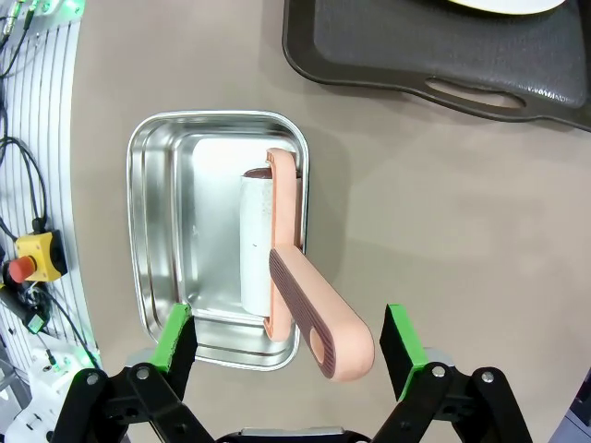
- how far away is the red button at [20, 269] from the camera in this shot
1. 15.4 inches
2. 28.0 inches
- 1
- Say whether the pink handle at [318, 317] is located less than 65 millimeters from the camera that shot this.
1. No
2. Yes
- 1
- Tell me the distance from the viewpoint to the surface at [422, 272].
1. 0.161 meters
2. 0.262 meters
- 2
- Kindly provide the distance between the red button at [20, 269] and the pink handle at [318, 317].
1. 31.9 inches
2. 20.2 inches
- 2
